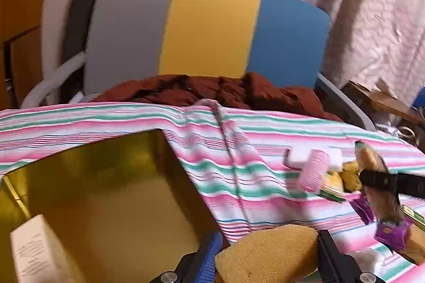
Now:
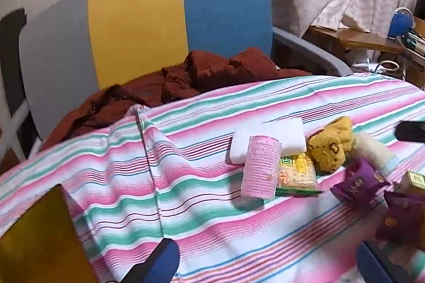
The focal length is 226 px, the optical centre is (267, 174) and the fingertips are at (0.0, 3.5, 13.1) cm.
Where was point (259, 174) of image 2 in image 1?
[316, 173]
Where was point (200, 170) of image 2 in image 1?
[266, 162]
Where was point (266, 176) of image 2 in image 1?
[320, 176]
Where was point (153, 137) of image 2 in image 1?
[233, 128]
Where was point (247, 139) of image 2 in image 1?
[307, 151]
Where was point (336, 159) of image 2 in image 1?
[358, 182]
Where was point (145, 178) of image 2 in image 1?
[223, 154]
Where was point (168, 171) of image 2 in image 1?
[246, 154]
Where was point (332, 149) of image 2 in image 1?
[357, 175]
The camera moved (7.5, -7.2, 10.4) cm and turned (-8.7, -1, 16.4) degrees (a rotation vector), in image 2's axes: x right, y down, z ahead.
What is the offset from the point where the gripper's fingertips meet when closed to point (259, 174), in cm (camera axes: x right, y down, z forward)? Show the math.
Same point in image 1: (316, 173)
Lens distortion: small
With the camera's turn undone = (316, 173) rotated by (8.7, 1, -16.4) degrees = (314, 124)
Disparity in x = 314 - 259 = 55 px
Pixels from centre = 314 - 267 = 47 px
Depth = (focal length * move right - pixels from centre * move ahead) / disparity = (226 * 7.5 - 47 * 10.4) / 55 = (1695 - 488.8) / 55 = 1206.2 / 55 = 21.9 cm
Right of the camera = (x - centre x) * depth / focal length = (259 - 267) * 21.9 / 226 = -0.8 cm
Down from the camera = (y - centre y) * depth / focal length = (174 - 174) * 21.9 / 226 = 0.0 cm
From the fingertips = (right, down, depth) - fingertips = (-0.8, 0.0, 21.9) - (0.0, 3.5, 13.1) = (-0.8, -3.5, 8.8) cm
Would the fingertips close on that exact spot? no
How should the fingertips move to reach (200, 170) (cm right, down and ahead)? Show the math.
Same point in image 1: (266, 162)
Lens distortion: small
With the camera's turn undone = (266, 162) rotated by (8.7, 1, -16.4) degrees = (262, 128)
Disparity in x = 262 - 200 = 62 px
Pixels from centre = 262 - 267 = -5 px
Depth = (focal length * move right - pixels from centre * move ahead) / disparity = (226 * 7.5 - (-5) * 10.4) / 62 = (1695 - (-52)) / 62 = 1747 / 62 = 28.2 cm
Right of the camera: about -8.6 cm
Down from the camera: about -0.5 cm
From the fingertips = (right, down, depth) - fingertips = (-8.6, -0.5, 28.2) - (0.0, 3.5, 13.1) = (-8.6, -4.0, 15.1) cm
Would the fingertips close on that exact spot? no
